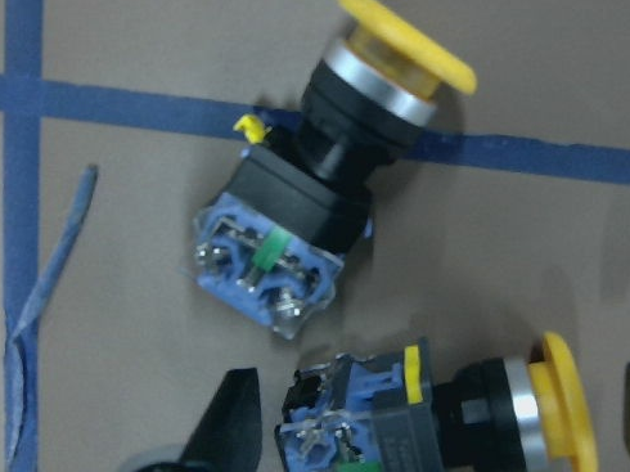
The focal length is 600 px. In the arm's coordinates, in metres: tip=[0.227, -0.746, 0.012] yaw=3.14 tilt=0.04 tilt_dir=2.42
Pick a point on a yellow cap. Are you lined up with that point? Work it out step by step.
Yellow cap: pixel (385, 40)
Where the gripper would land: (436, 379)
Offset right in the image ≈ -0.012 m
Offset up in the image ≈ 0.089 m
Image right, in the arm's axes = (cos(yaw), sin(yaw)) = (cos(3.14), sin(3.14)) = (-1.000, 0.002)
Image up, in the arm's axes = (-sin(yaw), cos(yaw)) = (-0.002, -1.000)
Move = offset right × image right + offset up × image up = -0.012 × (-1.000, 0.002) + 0.089 × (-0.002, -1.000) = (0.012, -0.089) m
New position = tip + move = (0.227, -0.746) + (0.012, -0.089) = (0.239, -0.835) m
Distance to move = √(0.012² + (-0.089)²) = 0.090 m
Lined up (within 0.02 m)? 0.090 ≥ 0.02, so no
